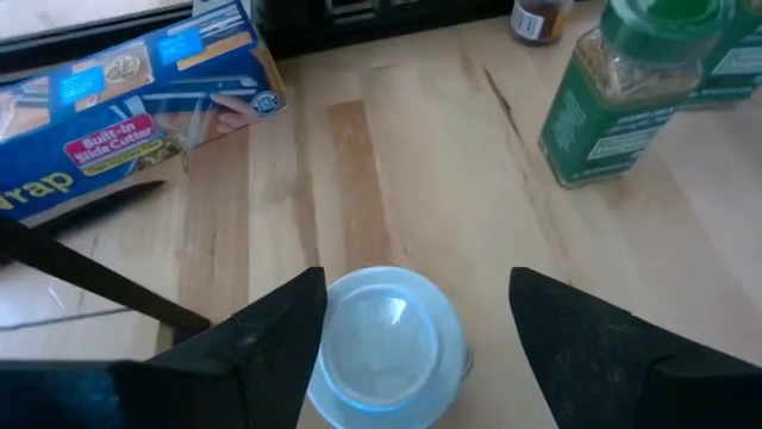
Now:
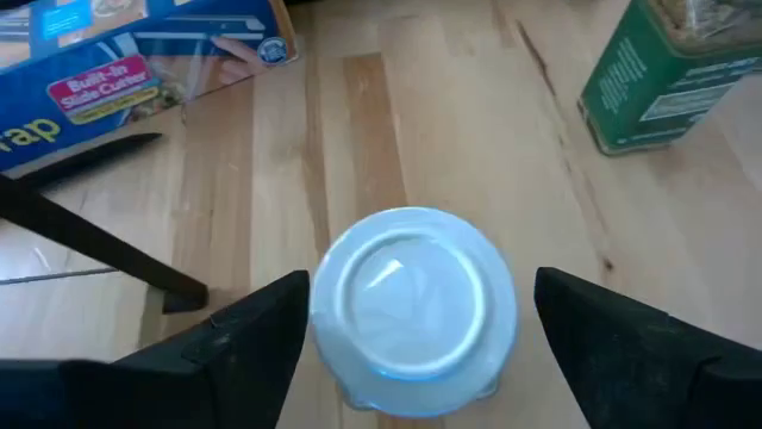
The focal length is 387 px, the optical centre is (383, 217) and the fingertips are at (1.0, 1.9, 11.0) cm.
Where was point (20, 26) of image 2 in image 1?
[40, 93]
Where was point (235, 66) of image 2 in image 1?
[231, 117]
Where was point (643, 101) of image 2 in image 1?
[587, 143]
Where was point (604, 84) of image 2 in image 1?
[556, 126]
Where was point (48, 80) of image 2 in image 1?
[65, 140]
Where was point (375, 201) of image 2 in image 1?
[361, 237]
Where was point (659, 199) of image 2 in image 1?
[612, 225]
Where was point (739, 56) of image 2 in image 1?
[659, 107]
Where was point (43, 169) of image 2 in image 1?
[57, 218]
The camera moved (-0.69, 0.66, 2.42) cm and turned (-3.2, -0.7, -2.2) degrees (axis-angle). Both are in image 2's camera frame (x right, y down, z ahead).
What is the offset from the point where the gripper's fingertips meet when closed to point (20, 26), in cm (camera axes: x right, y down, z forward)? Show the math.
Same point in image 1: (40, 93)
Lens distortion: small
With the camera's turn undone = (40, 93) rotated by (3.2, 0.7, 2.2) degrees = (47, 57)
Shift in y = 57 − 26 = 31 px
Pixels from centre = 57 − 217 = -160 px
Depth = (focal length × move down − pixels from centre × move ahead) ÷ shift = (387 × 0.66 − (-160) × 2.42) ÷ 31 = (255.42 − (-387.2)) ÷ 31 = 642.62 ÷ 31 = 20.7 cm
Right of the camera ≈ -19.6 cm
Down from the camera ≈ -10.3 cm
Offset = (right, down, depth) − fingertips = (-19.6, -10.3, 20.7) − (1.0, 1.9, 11.0) = (-20.6, -12.2, 9.7) cm
Would closing now pinch that exact spot? no
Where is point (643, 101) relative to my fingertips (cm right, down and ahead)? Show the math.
Same point in image 1: (587, 143)
Lens distortion: small
With the camera's turn undone = (587, 143) rotated by (3.2, 0.7, 2.2) degrees = (599, 128)
Shift in x = 599 − 643 = -44 px
Pixels from centre = 599 − 383 = 216 px
Depth = (focal length × move right − pixels from centre × move ahead) ÷ shift = (387 × (-0.69) − 216 × 2.42) ÷ (-44) = (-267.03 − 522.72) ÷ (-44) = -789.75 ÷ (-44) = 17.9 cm
Right of the camera = (x − centre x) × depth ÷ focal length = (643 − 383) × 17.9 ÷ 387 = 12.0 cm
Down from the camera = (y − centre y) × depth ÷ focal length = (101 − 217) × 17.9 ÷ 387 = -5.4 cm
Offset = (right, down, depth) − fingertips = (12.0, -5.4, 17.9) − (1.0, 1.9, 11.0) = (11.0, -7.3, 6.9) cm
Would closing now pinch that exact spot? no
